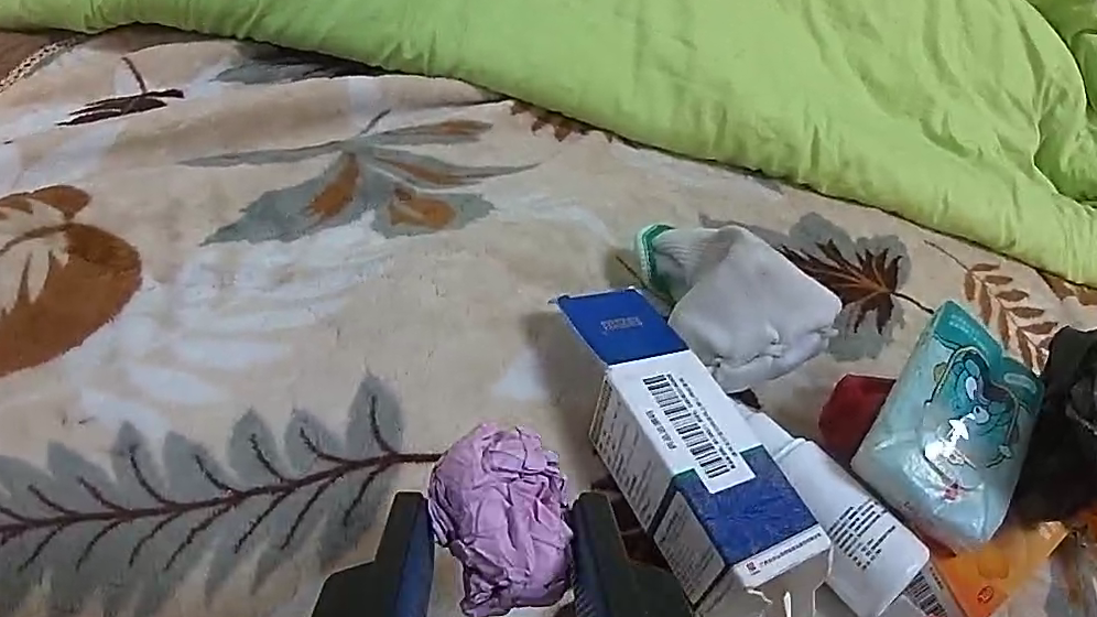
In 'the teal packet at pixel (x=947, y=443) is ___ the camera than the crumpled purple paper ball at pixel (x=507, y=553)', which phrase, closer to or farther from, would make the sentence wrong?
closer to
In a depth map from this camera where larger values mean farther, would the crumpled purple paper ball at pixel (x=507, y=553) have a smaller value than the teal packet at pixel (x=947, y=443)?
yes
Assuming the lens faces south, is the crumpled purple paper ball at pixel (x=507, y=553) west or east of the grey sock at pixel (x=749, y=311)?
east
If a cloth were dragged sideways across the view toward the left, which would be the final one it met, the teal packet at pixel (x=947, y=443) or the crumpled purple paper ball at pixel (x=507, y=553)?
the crumpled purple paper ball
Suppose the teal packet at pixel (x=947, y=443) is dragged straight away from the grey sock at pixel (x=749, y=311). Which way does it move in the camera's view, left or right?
right
